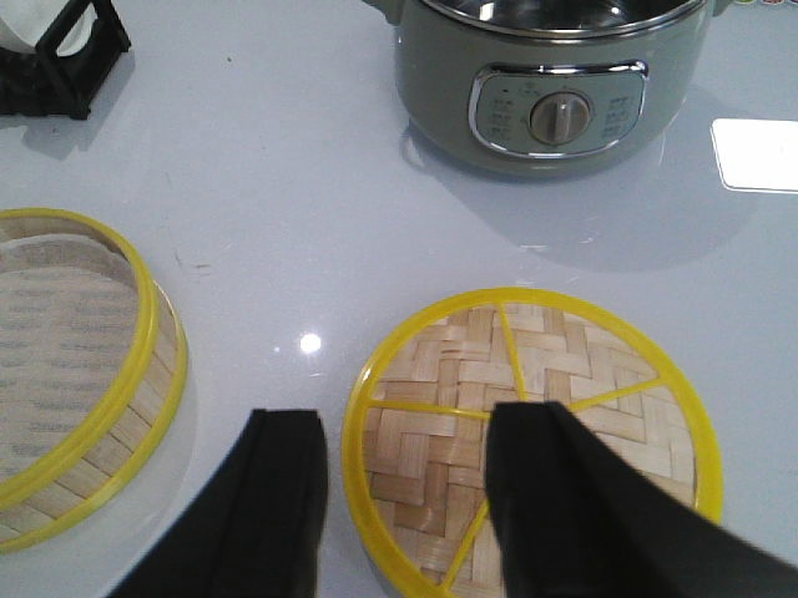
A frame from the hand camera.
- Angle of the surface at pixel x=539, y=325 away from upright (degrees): 76 deg
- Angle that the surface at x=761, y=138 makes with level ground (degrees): 0 deg
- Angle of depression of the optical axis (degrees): 56 deg
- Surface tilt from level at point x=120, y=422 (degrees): 89 deg
